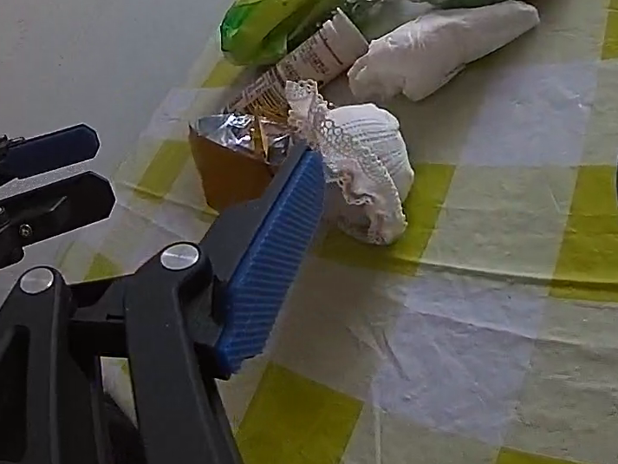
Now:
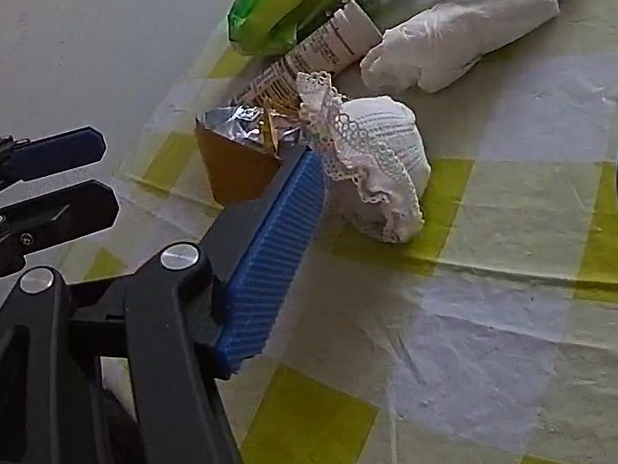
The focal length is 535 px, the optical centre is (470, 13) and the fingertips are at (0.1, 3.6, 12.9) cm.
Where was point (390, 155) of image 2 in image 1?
[373, 159]
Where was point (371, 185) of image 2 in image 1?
[355, 188]
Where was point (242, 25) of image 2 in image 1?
[234, 35]
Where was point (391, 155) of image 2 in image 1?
[374, 159]
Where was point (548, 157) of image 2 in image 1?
[527, 161]
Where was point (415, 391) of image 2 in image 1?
[398, 386]
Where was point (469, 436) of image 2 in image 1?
[449, 429]
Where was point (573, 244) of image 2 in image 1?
[549, 244]
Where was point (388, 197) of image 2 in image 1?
[372, 200]
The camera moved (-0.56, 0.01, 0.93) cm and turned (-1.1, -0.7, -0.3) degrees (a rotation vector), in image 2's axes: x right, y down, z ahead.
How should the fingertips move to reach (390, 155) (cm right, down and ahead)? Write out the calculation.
Same point in image 1: (373, 159)
Lens distortion: too large to triangulate
Estimated depth ≈ 19.1 cm
Right of the camera ≈ -3.0 cm
Down from the camera ≈ 5.3 cm
From the fingertips = (right, down, depth) − fingertips = (-3.0, 5.3, 19.1) − (0.1, 3.6, 12.9) = (-3.1, 1.7, 6.2) cm
Between the fingers? no
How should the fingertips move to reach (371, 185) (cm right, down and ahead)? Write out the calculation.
Same point in image 1: (355, 188)
Lens distortion: too large to triangulate
Estimated depth ≈ 18.4 cm
Right of the camera ≈ -3.6 cm
Down from the camera ≈ 6.2 cm
From the fingertips = (right, down, depth) − fingertips = (-3.6, 6.2, 18.4) − (0.1, 3.6, 12.9) = (-3.7, 2.6, 5.5) cm
Between the fingers? no
